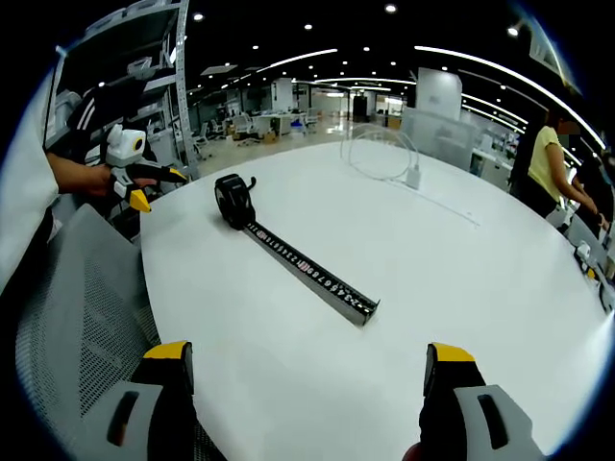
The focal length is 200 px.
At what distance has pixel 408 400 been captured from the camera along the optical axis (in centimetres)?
12.7

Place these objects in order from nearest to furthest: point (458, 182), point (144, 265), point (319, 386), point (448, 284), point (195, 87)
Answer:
point (319, 386)
point (448, 284)
point (144, 265)
point (458, 182)
point (195, 87)

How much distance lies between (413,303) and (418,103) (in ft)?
17.335

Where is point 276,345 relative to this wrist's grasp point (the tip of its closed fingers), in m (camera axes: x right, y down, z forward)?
(-0.037, 0.036, 0.055)

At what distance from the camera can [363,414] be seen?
0.124 meters

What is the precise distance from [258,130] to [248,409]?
4848mm

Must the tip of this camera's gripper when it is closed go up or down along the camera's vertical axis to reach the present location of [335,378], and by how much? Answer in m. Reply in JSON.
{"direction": "down", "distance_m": 0.058}

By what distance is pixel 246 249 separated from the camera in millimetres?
291

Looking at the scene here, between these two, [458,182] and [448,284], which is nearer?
[448,284]

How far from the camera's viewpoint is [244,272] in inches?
10.10

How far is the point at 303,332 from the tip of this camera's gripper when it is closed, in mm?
71

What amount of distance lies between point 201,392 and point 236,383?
39 millimetres

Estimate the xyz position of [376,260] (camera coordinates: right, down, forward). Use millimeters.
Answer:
(90, 22, 267)

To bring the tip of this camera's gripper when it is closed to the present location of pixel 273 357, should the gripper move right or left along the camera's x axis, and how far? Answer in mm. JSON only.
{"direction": "left", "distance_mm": 39}

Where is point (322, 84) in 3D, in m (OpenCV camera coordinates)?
(0.355, -4.799, 4.704)

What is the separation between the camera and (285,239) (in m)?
0.306

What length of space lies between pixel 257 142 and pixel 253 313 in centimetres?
445.5

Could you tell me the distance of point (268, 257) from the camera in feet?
0.905

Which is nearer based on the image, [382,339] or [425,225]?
[382,339]

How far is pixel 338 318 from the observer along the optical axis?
0.664 ft

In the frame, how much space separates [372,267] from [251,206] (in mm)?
215

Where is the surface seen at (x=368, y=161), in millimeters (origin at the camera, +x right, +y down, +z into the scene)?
(191, -275, 613)

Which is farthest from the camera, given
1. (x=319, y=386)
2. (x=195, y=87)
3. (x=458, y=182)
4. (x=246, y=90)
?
(x=246, y=90)

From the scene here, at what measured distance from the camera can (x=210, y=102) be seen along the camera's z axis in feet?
13.498

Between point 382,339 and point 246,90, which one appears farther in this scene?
point 246,90

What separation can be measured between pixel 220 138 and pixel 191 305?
563.3 cm

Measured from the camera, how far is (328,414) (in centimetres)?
12.6
